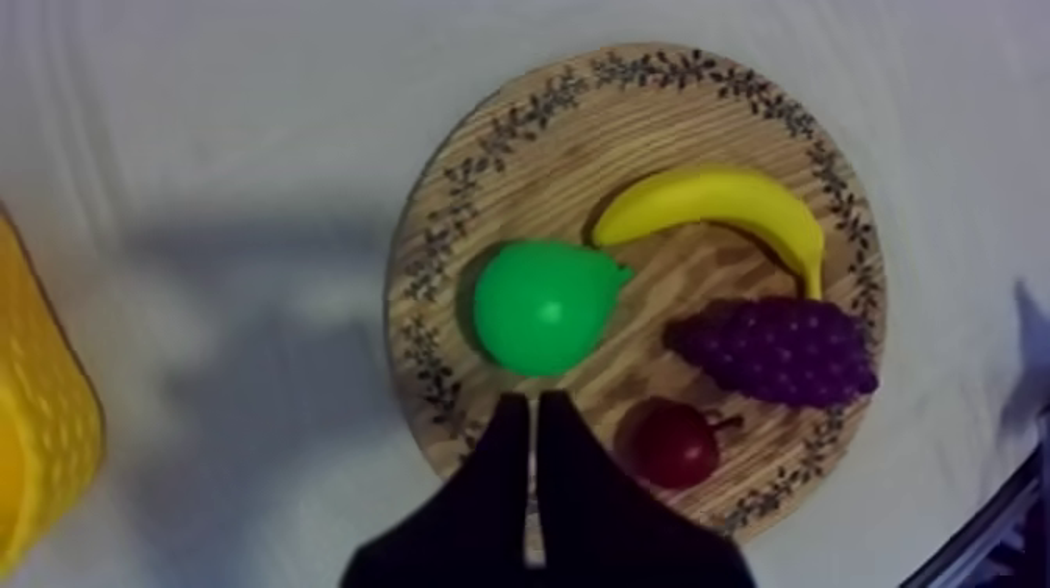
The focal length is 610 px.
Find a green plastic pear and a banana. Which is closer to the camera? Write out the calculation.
Green plastic pear: at (549, 286), depth ≈ 28.9 cm
Banana: at (735, 196), depth ≈ 32.3 cm
Comparison: 28.9 < 32.3
Closer to the camera: green plastic pear
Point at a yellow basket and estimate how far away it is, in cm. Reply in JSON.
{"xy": [49, 405], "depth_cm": 23.2}
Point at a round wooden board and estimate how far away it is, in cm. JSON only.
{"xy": [632, 111], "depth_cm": 34.5}
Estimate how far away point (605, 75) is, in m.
0.338
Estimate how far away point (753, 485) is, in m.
0.363
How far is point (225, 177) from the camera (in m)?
0.322
